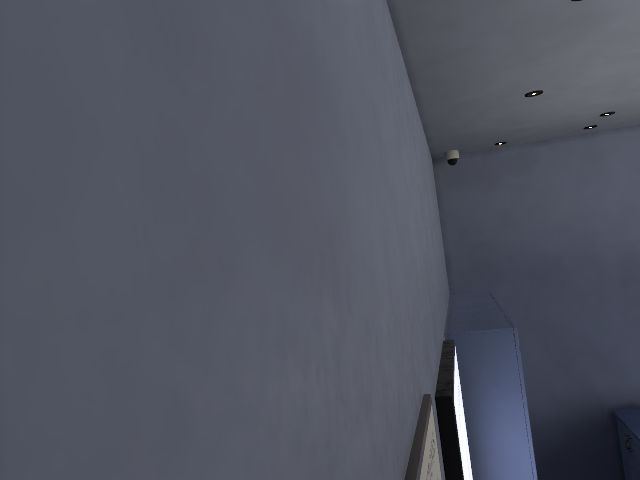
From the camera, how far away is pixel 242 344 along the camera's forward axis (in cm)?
31.6

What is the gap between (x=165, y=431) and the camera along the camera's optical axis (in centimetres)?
22.8

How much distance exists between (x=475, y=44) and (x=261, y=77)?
2283 mm

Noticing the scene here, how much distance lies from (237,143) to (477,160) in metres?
5.188

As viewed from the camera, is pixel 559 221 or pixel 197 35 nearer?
pixel 197 35

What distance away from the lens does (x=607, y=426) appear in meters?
4.864

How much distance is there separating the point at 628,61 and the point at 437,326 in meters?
1.965

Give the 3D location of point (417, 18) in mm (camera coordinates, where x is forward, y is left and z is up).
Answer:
(2064, -397, 902)

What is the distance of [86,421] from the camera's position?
183 mm

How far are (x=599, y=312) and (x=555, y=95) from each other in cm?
246.7

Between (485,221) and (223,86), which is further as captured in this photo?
(485,221)

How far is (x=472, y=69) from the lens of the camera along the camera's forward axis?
9.010 ft

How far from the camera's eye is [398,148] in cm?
158.2

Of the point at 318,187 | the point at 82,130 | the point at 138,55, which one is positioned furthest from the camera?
the point at 318,187

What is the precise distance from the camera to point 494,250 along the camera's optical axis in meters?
5.150

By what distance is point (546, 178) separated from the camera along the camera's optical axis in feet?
16.504

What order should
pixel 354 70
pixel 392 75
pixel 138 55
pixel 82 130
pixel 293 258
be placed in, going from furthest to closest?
pixel 392 75
pixel 354 70
pixel 293 258
pixel 138 55
pixel 82 130

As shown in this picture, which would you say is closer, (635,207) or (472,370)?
(472,370)

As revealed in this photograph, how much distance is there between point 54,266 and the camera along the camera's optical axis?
0.582ft

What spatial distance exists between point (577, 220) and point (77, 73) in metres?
5.424

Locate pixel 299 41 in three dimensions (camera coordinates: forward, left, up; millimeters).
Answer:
(552, 22, 216)

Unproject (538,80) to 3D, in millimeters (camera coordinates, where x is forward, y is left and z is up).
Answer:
(3081, -1328, 969)

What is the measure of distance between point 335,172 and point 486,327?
2.569 metres
